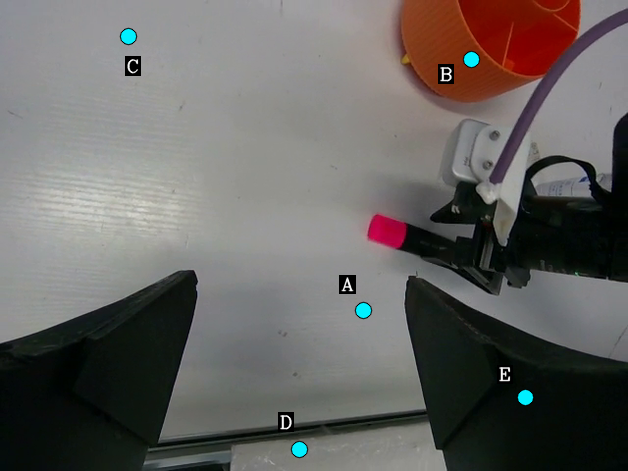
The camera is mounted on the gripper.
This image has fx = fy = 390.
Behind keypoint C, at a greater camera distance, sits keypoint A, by 7.4 cm.
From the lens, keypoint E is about 6.6 cm away.
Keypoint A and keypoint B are 24.3 cm apart.
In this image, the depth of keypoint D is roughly 34.5 cm.
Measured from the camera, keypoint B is 32.2 cm away.
